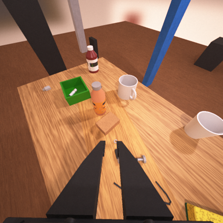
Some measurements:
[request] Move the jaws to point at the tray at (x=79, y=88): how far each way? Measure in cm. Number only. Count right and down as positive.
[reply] -17.5, -3.8
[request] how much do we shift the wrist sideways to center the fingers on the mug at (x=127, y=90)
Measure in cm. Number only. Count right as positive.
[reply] 7.0
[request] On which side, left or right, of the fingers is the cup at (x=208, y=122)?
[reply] right
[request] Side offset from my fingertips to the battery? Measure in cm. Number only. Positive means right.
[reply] -19.7
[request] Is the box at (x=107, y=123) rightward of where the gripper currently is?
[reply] No
